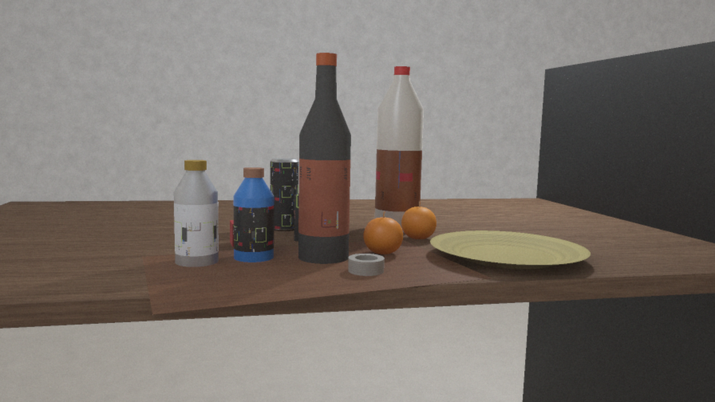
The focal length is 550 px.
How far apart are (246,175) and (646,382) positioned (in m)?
0.970

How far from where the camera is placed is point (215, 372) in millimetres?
2002

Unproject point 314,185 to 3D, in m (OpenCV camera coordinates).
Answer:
(-0.062, -0.022, 0.791)

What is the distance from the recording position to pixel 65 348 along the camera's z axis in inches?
85.74

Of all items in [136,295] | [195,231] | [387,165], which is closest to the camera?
[136,295]

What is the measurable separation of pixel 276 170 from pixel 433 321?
174.6cm

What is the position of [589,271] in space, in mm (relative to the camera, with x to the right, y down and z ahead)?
(333, 101, 798)

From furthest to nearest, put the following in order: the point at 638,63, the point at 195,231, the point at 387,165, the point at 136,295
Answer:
the point at 638,63, the point at 387,165, the point at 195,231, the point at 136,295

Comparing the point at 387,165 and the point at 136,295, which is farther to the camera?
the point at 387,165

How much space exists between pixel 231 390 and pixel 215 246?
1.248 meters

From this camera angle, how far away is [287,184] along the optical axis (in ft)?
3.353

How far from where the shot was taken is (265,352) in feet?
7.191

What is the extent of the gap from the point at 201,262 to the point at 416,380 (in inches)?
55.01

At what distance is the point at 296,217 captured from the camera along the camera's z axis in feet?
3.111

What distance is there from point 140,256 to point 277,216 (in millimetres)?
274

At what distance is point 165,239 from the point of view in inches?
37.11

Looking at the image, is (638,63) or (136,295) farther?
(638,63)

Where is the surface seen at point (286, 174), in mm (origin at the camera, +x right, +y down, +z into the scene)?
(-130, -49, 1019)

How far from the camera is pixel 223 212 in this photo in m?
1.233

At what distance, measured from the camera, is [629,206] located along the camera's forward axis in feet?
4.068

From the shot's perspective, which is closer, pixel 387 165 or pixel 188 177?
pixel 188 177

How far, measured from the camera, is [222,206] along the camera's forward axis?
4.346 feet

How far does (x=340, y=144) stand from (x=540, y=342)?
110.3cm
